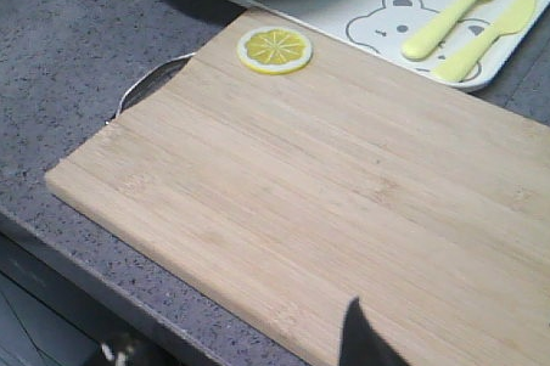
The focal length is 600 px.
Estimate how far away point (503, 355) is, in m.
0.312
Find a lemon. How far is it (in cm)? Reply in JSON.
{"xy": [270, 49], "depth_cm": 46.3}
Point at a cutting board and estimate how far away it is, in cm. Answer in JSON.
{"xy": [306, 191], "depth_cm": 38.0}
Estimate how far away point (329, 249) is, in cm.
35.3
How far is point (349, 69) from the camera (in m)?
0.452
